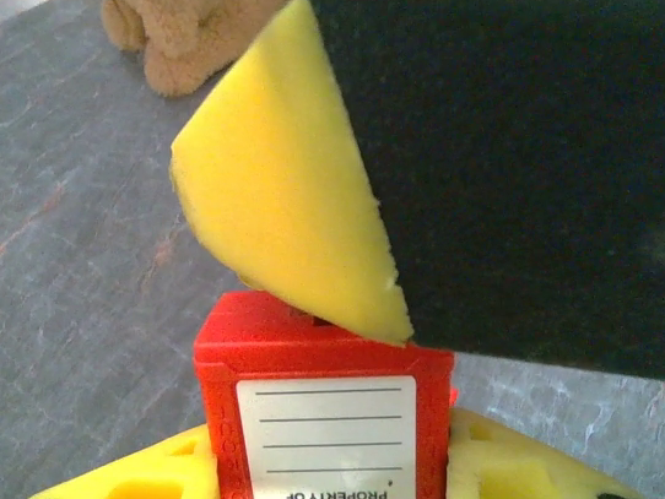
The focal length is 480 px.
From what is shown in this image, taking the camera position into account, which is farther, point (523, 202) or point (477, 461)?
point (477, 461)

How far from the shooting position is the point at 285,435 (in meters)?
0.07

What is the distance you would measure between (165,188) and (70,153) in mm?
88

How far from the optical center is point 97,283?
0.29 m

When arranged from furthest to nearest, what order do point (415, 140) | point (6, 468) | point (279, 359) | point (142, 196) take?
point (142, 196), point (6, 468), point (279, 359), point (415, 140)

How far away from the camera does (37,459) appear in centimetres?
23.6

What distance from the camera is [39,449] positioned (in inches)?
9.39

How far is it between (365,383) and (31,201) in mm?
342

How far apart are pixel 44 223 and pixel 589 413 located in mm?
341

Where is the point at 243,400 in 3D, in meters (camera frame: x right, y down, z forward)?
(-0.013, 0.022, 0.069)

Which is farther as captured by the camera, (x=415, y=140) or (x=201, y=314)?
(x=201, y=314)

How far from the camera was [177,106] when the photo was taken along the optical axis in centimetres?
37.2

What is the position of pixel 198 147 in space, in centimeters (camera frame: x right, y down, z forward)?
(-1.6, -1.2, 5.8)

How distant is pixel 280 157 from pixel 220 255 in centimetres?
2.5

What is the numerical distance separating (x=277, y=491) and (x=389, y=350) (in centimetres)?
2.7

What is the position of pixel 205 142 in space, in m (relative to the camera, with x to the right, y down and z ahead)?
(-0.015, -0.012, 0.056)

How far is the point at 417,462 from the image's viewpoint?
69 millimetres

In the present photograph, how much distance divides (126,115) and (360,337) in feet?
1.19

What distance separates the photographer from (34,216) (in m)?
0.32

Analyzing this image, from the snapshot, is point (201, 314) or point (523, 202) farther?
point (201, 314)

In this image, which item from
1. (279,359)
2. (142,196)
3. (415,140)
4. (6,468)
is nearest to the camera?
(415,140)

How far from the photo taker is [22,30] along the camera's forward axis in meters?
0.45

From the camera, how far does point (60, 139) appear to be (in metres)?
0.36
